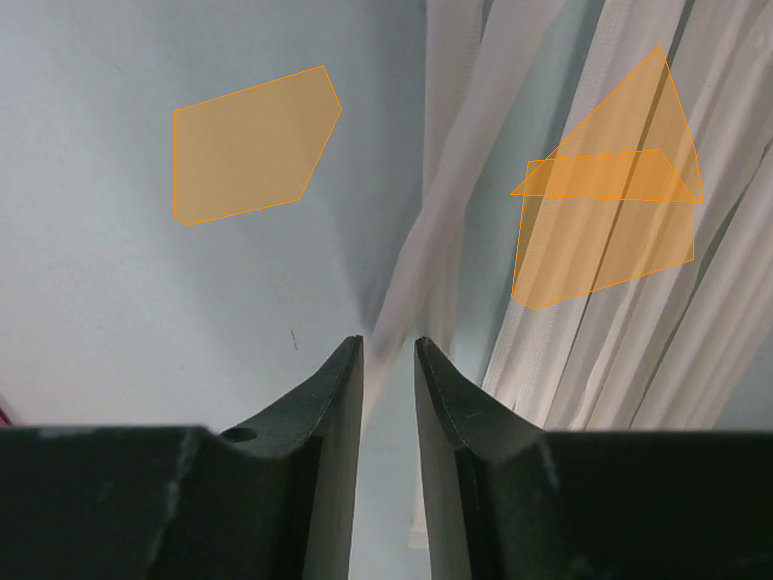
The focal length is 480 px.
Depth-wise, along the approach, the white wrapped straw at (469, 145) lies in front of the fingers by 0.023 metres.
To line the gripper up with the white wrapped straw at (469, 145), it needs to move 0.021 metres right.
